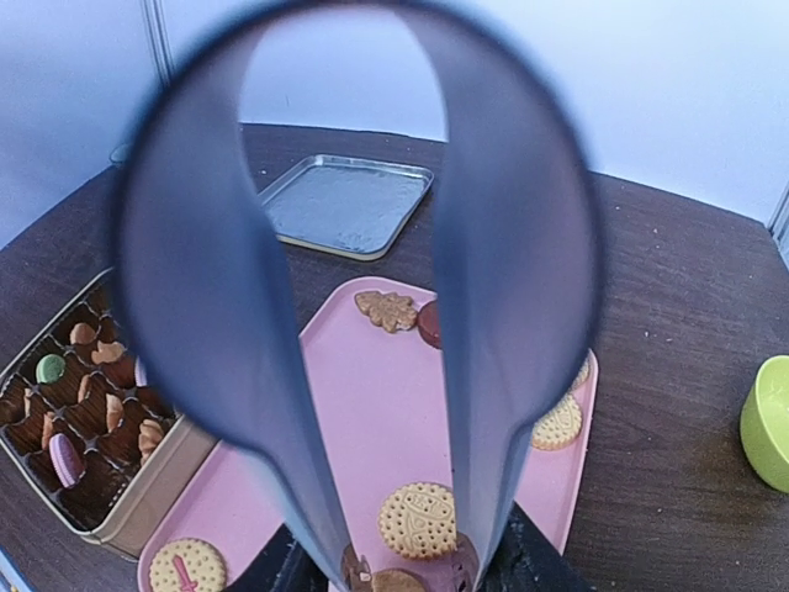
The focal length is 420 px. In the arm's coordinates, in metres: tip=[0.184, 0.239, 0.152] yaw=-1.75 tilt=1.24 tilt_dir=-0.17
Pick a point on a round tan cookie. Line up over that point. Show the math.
Round tan cookie: at (417, 514)
Going straight down, the gripper lands at: (415, 589)
Gap right in the image ~ 0.001 m
Gap up in the image ~ 0.043 m
Image right, in the arm's axes = (cos(yaw), sin(yaw)) = (cos(-1.75), sin(-1.75)) = (-0.178, -0.984)
Image up, in the arm's axes = (-sin(yaw), cos(yaw)) = (0.984, -0.178)
Move = gap right * image right + gap up * image up = 0.001 * (-0.178, -0.984) + 0.043 * (0.984, -0.178) = (0.042, -0.009) m
Target = tip + move = (0.184, 0.239) + (0.042, -0.009) = (0.226, 0.230) m
Distance to move = sqrt(0.042**2 + (-0.009)**2) = 0.043 m
Lined up to begin with (within 0.02 m)? 0.043 >= 0.02, so no
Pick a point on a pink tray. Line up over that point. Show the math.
Pink tray: at (376, 381)
Going straight down, the gripper lands at: (415, 589)
Gap right in the image ~ -0.025 m
Gap up in the image ~ 0.144 m
Image right, in the arm's axes = (cos(yaw), sin(yaw)) = (cos(-1.75), sin(-1.75)) = (-0.178, -0.984)
Image up, in the arm's axes = (-sin(yaw), cos(yaw)) = (0.984, -0.178)
Move = gap right * image right + gap up * image up = -0.025 * (-0.178, -0.984) + 0.144 * (0.984, -0.178) = (0.146, -0.001) m
Target = tip + move = (0.184, 0.239) + (0.146, -0.001) = (0.330, 0.238) m
Distance to move = sqrt(0.146**2 + (-0.001)**2) = 0.146 m
Lined up to begin with (within 0.02 m)? 0.146 >= 0.02, so no
